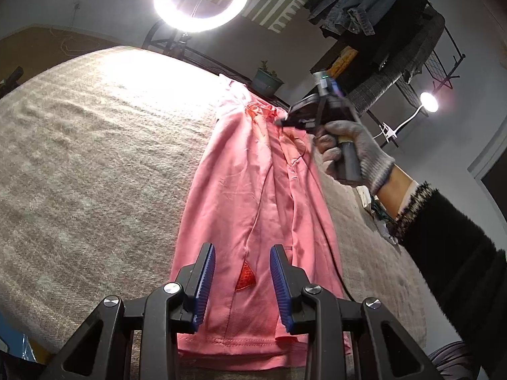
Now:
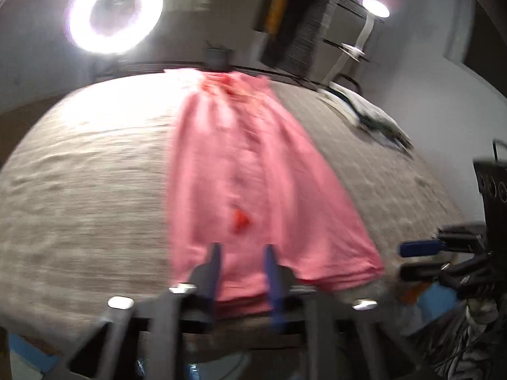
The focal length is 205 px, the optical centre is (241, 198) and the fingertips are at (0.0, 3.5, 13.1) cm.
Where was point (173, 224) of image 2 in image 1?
[177, 253]
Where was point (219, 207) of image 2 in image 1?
[231, 255]
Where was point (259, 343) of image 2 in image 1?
out of view
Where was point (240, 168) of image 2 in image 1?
[263, 221]
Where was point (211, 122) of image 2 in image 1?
[246, 153]
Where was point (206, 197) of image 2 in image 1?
[222, 239]
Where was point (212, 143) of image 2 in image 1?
[242, 179]
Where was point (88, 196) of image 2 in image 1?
[94, 175]
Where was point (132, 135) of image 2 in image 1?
[161, 126]
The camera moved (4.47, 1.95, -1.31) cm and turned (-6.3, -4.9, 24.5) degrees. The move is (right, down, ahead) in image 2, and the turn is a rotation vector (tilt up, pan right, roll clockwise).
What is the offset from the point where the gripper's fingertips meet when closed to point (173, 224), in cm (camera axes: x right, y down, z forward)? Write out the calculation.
Match in image 1: (177, 253)
Lens distortion: small
With the camera's turn undone = (177, 253) rotated by (6.3, 4.9, -24.5) degrees = (219, 246)
Disparity in x = 219 − 173 = 46 px
Pixels from centre = 219 − 241 = -22 px
Depth = (focal length × move right − pixels from centre × move ahead) ÷ disparity = (205 × 4.47 − (-22) × (-1.31)) ÷ 46 = (916.35 − 28.82) ÷ 46 = 887.53 ÷ 46 = 19.3 cm
Right of the camera ≈ -6.7 cm
Down from the camera ≈ 2.6 cm
Offset = (right, down, depth) − fingertips = (-6.7, 2.6, 19.3) − (0.0, 3.5, 13.1) = (-6.7, -0.9, 6.2) cm
Is that point where the fingertips would close? no
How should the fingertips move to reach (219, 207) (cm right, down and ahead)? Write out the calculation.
Match in image 1: (231, 255)
Lens distortion: small
With the camera's turn undone = (231, 255) rotated by (6.3, 4.9, -24.5) degrees = (267, 228)
Disparity in x = 267 − 219 = 48 px
Pixels from centre = 267 − 241 = 26 px
Depth = (focal length × move right − pixels from centre × move ahead) ÷ disparity = (205 × 4.47 − 26 × (-1.31)) ÷ 48 = (916.35 − (-34.06)) ÷ 48 = 950.41 ÷ 48 = 19.8 cm
Right of the camera = (x − centre x) × depth ÷ focal length = (219 − 241) × 19.8 ÷ 205 = -2.1 cm
Down from the camera = (y − centre y) × depth ÷ focal length = (207 − 198) × 19.8 ÷ 205 = 0.9 cm
Offset = (right, down, depth) − fingertips = (-2.1, 0.9, 19.8) − (0.0, 3.5, 13.1) = (-2.1, -2.6, 6.7) cm
Is that point where the fingertips would close? no
